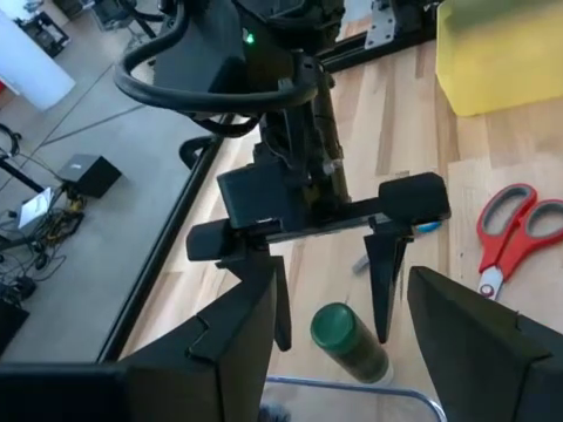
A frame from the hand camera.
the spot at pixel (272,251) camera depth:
476 millimetres
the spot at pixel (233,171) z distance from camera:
214 millimetres
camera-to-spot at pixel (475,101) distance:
425 millimetres
